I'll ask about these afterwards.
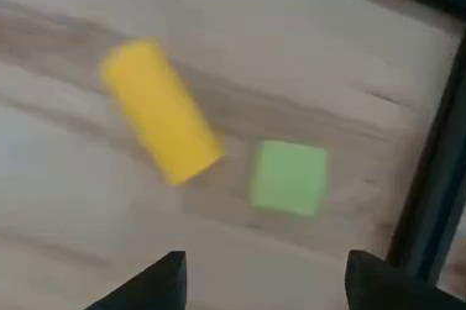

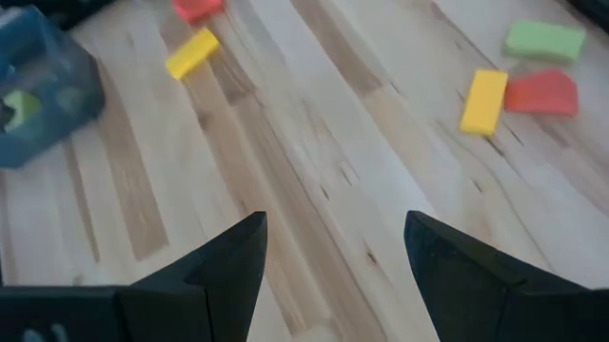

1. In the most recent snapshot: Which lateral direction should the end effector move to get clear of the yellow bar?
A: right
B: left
B
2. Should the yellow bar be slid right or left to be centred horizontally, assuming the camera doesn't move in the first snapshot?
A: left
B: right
B
